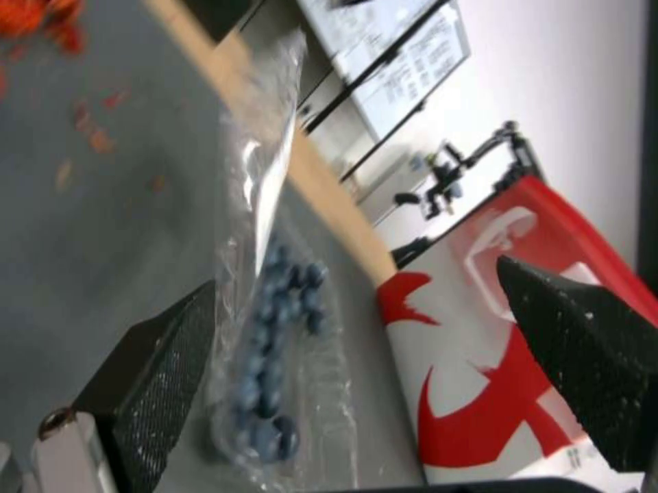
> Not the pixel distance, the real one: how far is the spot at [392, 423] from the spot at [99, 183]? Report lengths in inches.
It comes to 13.5 in.
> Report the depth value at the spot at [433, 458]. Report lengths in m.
Around 0.408 m.
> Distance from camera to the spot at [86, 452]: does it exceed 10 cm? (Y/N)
N.
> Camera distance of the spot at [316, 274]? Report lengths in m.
That's 0.299 m.
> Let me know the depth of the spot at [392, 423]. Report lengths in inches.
Somewhere near 15.4 in.
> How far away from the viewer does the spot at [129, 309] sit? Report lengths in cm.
It's 16.6 cm away.
